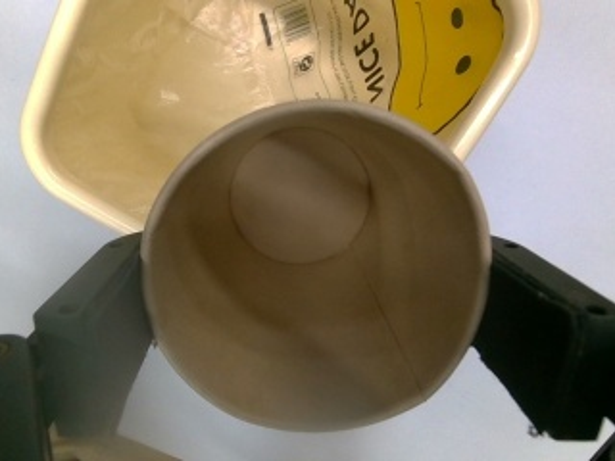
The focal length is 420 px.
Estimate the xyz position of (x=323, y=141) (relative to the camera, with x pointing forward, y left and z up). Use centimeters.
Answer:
(14.6, -0.5, 3.1)

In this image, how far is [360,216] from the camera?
158mm

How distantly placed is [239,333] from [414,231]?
0.05m

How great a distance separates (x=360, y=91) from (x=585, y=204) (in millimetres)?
213

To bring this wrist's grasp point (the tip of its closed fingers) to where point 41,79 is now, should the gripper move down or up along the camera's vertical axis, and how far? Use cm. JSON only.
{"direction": "up", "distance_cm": 6.3}

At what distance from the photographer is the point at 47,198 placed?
294 mm

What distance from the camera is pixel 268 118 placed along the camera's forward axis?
6.9cm

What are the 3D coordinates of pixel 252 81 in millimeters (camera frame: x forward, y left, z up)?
(280, 37, 101)

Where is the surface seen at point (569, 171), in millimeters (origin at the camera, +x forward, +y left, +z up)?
(337, -199, 45)

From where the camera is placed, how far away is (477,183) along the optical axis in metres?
0.33

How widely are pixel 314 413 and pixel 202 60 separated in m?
0.25

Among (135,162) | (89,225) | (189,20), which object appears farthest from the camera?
(89,225)

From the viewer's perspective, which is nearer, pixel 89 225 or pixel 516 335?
pixel 516 335

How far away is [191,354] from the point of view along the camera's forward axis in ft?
0.26

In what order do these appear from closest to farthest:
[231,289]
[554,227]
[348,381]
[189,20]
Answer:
[348,381]
[231,289]
[189,20]
[554,227]

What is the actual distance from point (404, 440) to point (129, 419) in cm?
24.8

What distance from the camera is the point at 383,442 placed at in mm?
388

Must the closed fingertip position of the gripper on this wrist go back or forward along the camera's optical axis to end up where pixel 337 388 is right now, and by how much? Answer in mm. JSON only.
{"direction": "back", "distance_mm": 24}

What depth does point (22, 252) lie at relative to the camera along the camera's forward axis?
302 mm

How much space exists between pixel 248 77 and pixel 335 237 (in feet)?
0.54

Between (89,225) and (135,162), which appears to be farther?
(89,225)

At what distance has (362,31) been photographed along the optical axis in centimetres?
24.3

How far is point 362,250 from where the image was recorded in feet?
0.48

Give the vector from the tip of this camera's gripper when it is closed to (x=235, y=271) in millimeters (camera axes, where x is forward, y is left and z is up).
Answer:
(16, 21, -6)

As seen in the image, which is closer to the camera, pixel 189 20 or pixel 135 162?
pixel 135 162

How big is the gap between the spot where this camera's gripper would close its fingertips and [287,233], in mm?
47

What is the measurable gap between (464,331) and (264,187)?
0.09m
